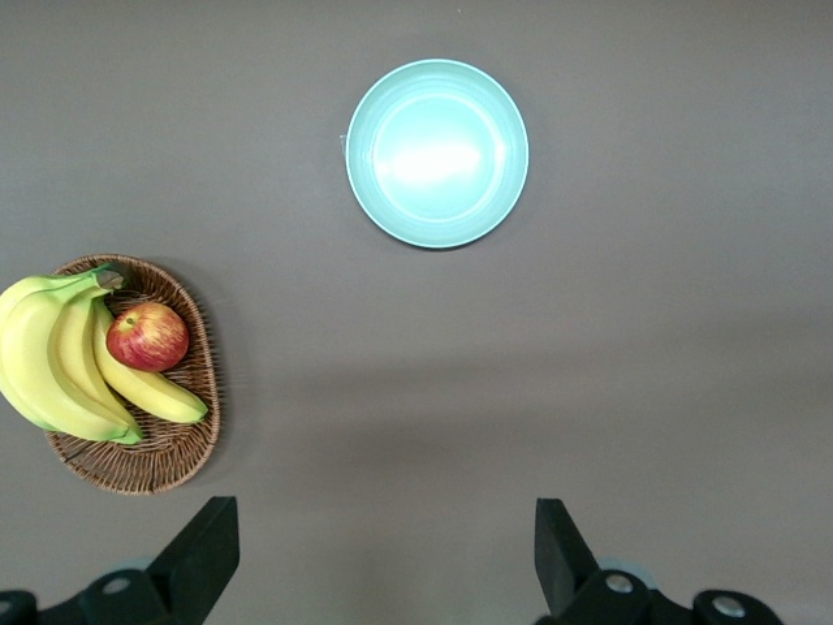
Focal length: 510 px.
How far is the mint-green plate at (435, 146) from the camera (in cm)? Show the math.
True size: about 19.9 cm
Opposite edges: (436, 59), (436, 248)
Size in pixels = 248 - 59 = 189 px
Depth = focal length * true size / size in pixels = 510 * 19.9 / 189 = 53.7 cm
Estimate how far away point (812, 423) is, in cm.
61.0
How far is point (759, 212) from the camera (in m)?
0.58
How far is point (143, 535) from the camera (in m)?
0.62
